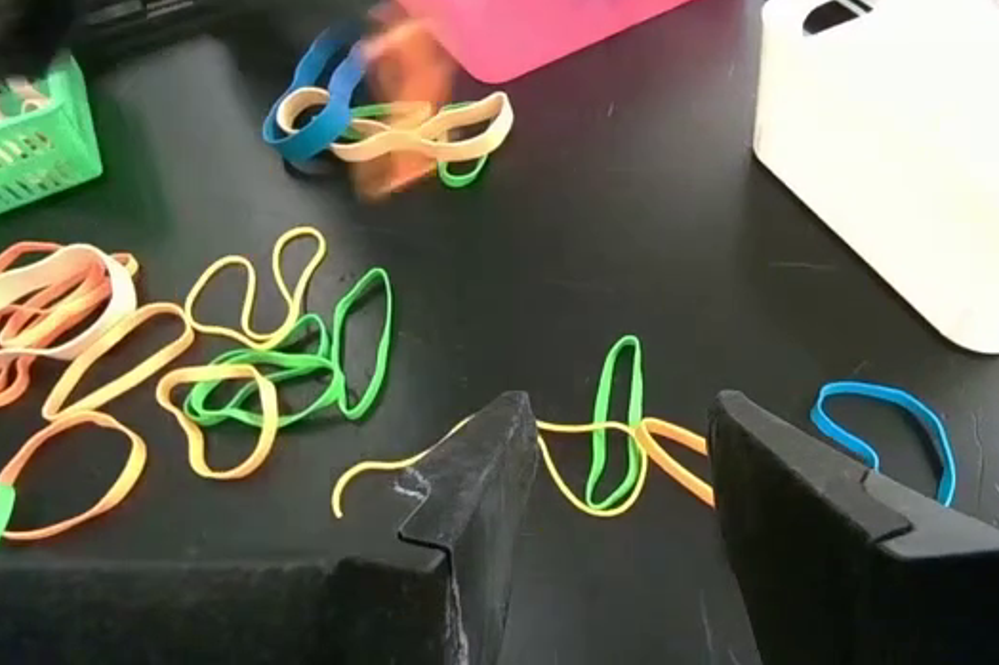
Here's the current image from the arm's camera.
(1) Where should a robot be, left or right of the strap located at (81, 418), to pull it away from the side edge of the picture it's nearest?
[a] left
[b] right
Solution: b
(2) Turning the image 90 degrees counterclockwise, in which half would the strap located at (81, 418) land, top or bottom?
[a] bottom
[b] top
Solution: a
